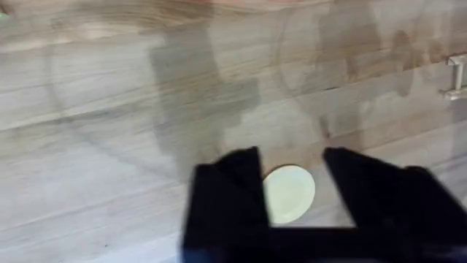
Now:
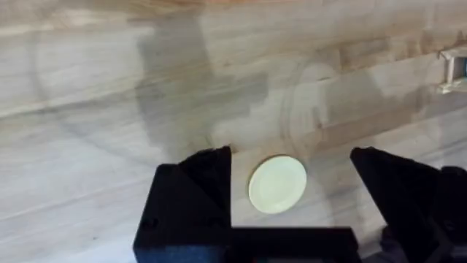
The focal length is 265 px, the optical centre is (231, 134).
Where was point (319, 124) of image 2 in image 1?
[327, 133]
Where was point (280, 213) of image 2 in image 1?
[289, 223]
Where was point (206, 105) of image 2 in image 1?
[214, 115]
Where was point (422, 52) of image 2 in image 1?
[431, 61]
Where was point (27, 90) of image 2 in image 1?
[44, 101]
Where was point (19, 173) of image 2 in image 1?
[34, 181]
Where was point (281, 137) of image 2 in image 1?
[289, 146]
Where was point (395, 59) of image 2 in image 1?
[403, 69]
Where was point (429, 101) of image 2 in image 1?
[439, 110]
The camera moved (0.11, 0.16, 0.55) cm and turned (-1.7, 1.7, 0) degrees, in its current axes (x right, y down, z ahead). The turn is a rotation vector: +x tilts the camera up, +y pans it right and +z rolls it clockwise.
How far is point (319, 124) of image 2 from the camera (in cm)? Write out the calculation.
Same point in image 1: (327, 133)
Lens distortion: small
With the camera's turn undone = (327, 133) rotated by (1.7, -1.7, 0) degrees = (318, 125)
Parallax in x = 318 − 319 = -1 px, too small to triangulate
Depth ≈ 48.0 cm
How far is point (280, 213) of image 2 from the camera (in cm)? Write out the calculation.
Same point in image 1: (289, 223)
Lens distortion: small
With the camera's turn undone = (289, 223) rotated by (1.7, -1.7, 0) degrees = (280, 214)
Parallax in y = 214 − 213 = 1 px, too small to triangulate
Depth ≈ 51.3 cm
